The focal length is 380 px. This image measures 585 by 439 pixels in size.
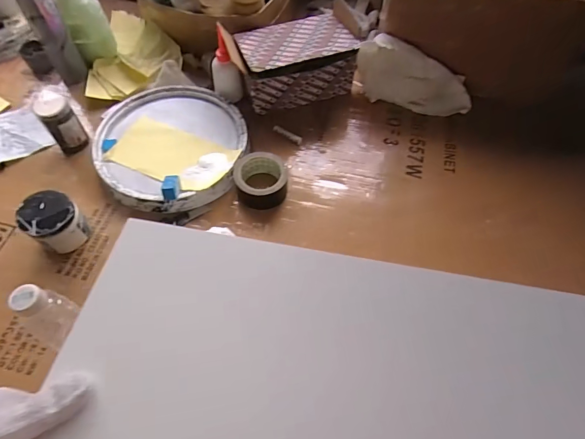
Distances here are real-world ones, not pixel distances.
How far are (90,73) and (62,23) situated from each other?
11.2 centimetres

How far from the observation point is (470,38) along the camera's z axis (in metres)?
0.79

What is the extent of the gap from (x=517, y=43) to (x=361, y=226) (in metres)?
0.50

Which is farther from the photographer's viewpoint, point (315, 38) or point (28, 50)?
point (28, 50)

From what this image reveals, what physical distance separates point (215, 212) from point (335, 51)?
40.4 centimetres

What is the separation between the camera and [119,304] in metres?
0.29

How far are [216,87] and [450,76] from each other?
513 mm

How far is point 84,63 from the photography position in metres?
0.86

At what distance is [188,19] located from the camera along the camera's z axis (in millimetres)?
866

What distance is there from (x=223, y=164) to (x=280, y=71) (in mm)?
218

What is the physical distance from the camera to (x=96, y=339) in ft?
0.93

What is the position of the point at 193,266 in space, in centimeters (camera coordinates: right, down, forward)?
(-8.6, 4.1, 32.5)

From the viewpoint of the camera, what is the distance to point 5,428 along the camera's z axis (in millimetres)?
235

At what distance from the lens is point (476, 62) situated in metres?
0.83

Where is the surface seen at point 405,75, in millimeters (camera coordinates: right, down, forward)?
(243, -309, 805)

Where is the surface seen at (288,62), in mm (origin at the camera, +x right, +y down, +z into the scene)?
(-7, -304, 729)

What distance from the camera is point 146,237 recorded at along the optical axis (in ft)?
1.07

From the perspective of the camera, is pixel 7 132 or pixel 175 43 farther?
pixel 175 43

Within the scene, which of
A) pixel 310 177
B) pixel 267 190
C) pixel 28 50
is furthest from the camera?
pixel 28 50

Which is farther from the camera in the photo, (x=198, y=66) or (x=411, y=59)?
(x=198, y=66)

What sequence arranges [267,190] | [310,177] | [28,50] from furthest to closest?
[28,50] > [310,177] > [267,190]

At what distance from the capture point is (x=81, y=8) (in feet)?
2.62

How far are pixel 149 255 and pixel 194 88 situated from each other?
0.62 m
